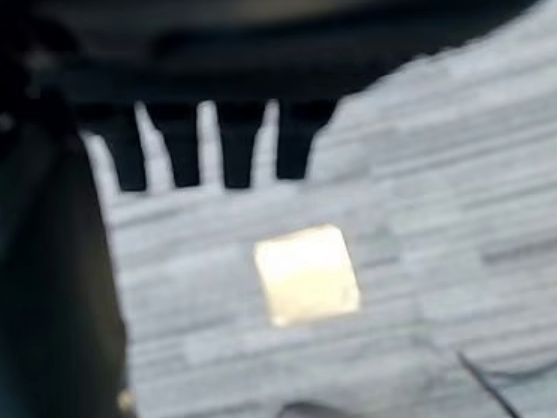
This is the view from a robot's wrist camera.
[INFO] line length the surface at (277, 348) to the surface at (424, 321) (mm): 182
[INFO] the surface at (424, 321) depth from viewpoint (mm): 578
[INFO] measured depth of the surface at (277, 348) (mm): 586
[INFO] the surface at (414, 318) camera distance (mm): 580
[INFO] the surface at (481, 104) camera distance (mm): 636
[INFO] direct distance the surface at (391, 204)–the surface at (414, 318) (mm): 144
